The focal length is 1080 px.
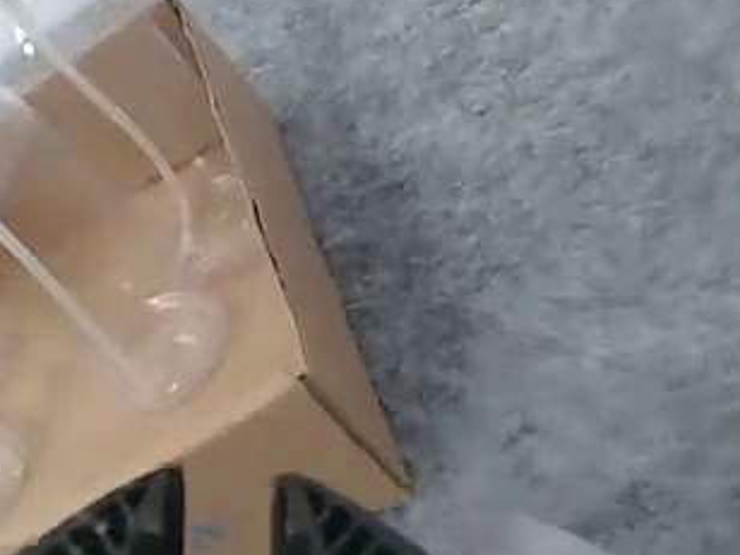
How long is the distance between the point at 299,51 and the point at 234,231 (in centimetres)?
7.4

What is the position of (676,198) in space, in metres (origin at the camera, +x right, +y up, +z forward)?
(0.069, 0.018, 0.252)

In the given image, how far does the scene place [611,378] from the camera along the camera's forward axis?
233mm

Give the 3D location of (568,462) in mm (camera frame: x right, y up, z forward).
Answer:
(41, -38, 228)

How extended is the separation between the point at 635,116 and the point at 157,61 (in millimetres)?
136

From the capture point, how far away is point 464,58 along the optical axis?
1.026ft

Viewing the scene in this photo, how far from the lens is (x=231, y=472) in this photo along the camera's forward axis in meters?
0.217

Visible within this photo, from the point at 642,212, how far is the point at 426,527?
8.7 centimetres

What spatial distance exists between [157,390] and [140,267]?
0.050 metres

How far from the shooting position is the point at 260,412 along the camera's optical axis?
0.674ft

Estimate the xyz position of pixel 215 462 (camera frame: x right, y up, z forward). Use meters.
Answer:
(-0.031, -0.037, 0.213)

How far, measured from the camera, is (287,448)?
0.215 m

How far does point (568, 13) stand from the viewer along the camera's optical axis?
30.3cm

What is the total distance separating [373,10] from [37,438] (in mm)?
169

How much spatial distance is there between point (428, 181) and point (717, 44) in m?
0.078

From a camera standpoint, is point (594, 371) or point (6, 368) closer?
point (594, 371)

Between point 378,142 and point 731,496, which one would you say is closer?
point 731,496

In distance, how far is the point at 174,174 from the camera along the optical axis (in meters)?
0.337

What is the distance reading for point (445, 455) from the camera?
24.2 cm

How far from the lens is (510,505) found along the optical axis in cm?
22.8

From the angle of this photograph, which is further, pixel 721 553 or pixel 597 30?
pixel 597 30
